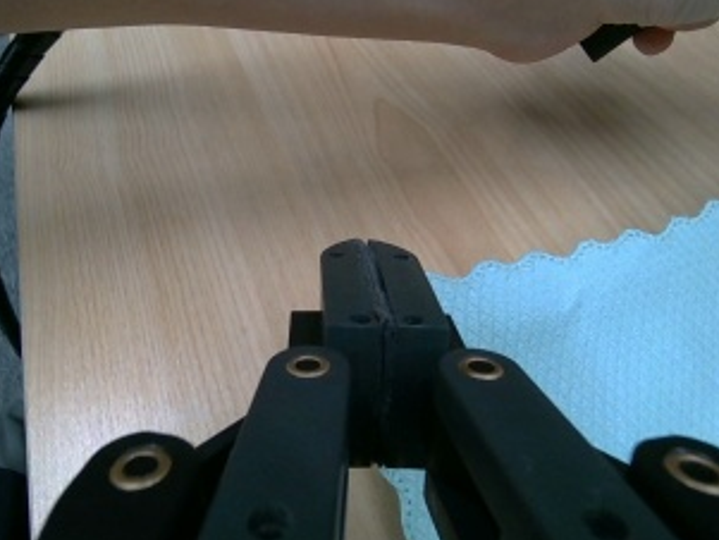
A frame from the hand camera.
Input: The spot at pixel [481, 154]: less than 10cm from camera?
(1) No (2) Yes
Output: (1)
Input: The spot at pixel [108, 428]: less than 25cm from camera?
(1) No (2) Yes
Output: (2)
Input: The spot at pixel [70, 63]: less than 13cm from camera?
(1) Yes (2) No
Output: (2)
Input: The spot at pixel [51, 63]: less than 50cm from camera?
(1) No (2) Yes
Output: (2)
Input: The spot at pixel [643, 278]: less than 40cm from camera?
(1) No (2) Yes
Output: (2)
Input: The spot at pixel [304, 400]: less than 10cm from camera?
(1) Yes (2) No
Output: (1)
